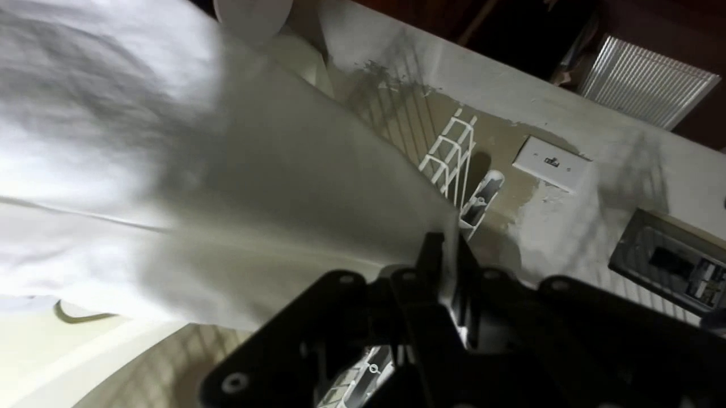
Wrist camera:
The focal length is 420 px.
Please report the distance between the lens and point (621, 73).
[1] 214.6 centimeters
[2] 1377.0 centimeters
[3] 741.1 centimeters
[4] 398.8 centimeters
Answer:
[4] 398.8 centimeters
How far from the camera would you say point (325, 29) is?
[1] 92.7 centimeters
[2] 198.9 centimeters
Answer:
[1] 92.7 centimeters
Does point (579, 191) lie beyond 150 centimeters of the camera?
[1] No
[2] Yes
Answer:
[1] No
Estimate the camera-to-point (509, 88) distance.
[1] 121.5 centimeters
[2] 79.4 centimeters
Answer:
[2] 79.4 centimeters
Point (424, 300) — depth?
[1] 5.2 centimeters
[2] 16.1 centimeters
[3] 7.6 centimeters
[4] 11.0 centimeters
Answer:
[4] 11.0 centimeters
